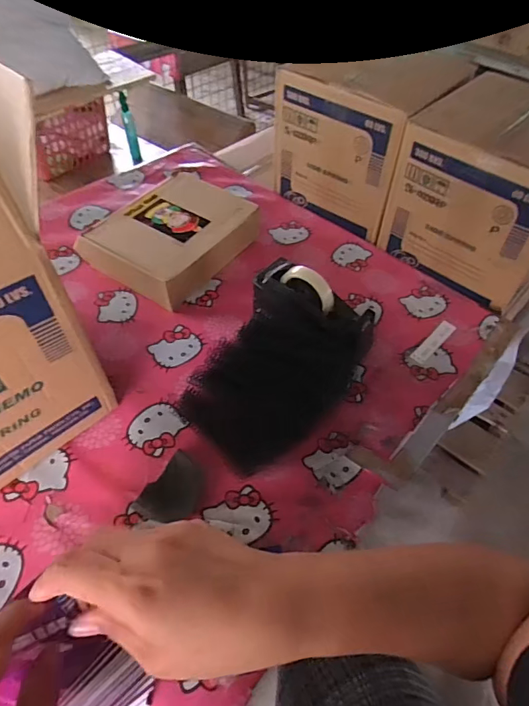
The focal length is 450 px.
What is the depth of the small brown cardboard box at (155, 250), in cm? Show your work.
Opposite edges: (73, 246), (259, 213)
Physical size: about 35.8 cm
Apparent size = sqrt((259 - 73)^2 + (246 - 213)^2) = 189 px
Distance from the camera = focal length * physical size / apparent size = 450 * 35.8 / 189 = 85.2 cm
